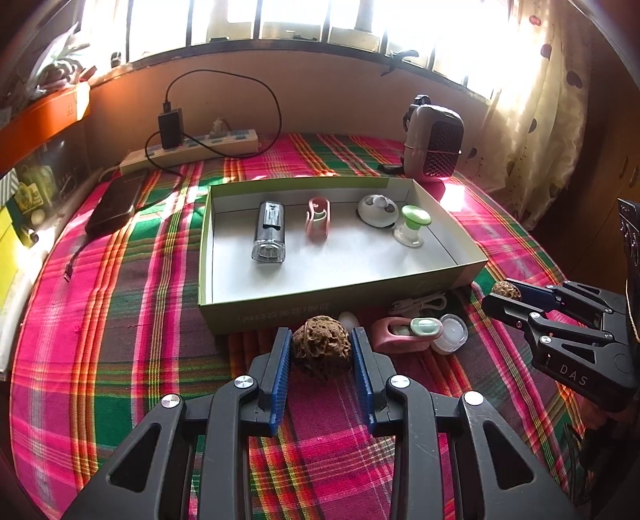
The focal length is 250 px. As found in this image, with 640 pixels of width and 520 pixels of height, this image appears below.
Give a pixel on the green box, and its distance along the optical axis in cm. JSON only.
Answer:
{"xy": [280, 312], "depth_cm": 15.1}

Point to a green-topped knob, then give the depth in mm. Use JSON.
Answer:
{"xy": [412, 226], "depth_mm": 234}

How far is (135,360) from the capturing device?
130 millimetres

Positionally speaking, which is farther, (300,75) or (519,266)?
(300,75)

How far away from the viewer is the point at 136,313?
0.505 feet

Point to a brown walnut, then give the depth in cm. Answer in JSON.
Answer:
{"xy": [322, 352], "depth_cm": 10.4}

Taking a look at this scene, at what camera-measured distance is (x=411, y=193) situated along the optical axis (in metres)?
0.288

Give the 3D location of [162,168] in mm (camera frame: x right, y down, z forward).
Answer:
(-258, -170, 319)

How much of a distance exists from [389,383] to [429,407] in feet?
0.056

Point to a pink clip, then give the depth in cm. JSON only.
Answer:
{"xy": [318, 218], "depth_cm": 23.6}

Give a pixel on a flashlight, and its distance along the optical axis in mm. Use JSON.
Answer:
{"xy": [270, 232], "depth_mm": 196}

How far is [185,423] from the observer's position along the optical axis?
0.199 ft

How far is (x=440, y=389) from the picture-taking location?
0.144 meters

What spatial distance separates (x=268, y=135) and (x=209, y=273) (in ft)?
1.328

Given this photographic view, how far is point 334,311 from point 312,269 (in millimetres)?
50

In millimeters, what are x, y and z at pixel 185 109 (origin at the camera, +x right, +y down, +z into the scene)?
(-271, -329, 364)

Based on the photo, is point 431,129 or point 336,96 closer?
point 431,129

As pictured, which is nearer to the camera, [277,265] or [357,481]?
[357,481]

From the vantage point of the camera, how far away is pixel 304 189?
25.3 centimetres

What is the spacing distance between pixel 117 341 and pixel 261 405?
0.148 metres

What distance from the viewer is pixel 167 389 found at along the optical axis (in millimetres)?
123

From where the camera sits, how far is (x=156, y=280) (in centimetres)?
17.9

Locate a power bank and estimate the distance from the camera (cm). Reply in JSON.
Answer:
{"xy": [116, 204], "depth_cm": 22.8}
